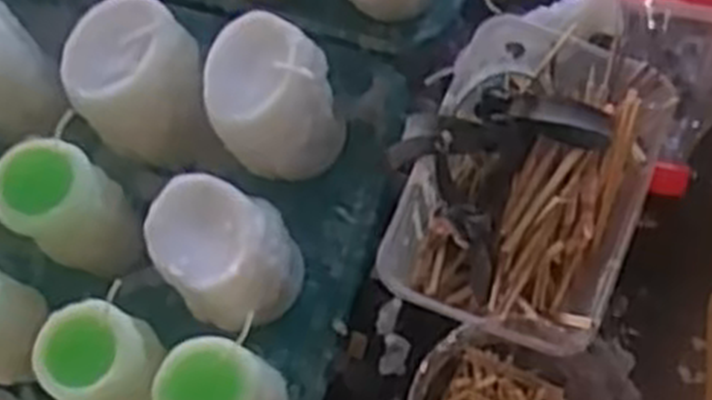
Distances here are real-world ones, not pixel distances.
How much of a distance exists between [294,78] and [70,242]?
154mm

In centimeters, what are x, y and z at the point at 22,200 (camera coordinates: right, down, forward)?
(-17.1, 0.0, 57.4)

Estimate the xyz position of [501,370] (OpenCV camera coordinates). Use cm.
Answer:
(7.8, 9.1, 56.0)

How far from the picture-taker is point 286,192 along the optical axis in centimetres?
68.2

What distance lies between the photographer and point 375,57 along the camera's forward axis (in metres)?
0.68

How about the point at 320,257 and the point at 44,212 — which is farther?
the point at 320,257

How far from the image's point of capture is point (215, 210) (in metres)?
0.58

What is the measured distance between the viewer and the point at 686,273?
0.61 meters

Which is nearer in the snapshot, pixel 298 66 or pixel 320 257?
pixel 298 66

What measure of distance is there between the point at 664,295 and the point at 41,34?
44.2 cm

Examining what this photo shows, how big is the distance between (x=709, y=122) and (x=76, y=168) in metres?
0.36

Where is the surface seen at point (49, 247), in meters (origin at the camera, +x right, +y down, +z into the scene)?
(-0.166, 0.026, 0.605)

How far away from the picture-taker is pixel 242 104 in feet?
1.92

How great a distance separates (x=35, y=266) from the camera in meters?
0.69

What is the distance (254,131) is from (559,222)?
0.17m

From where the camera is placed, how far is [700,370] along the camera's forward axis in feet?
1.95

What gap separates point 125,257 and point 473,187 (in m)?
0.22

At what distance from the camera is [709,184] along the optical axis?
0.61 m

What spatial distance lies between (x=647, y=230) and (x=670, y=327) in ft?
0.20

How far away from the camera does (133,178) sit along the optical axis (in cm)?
68.5
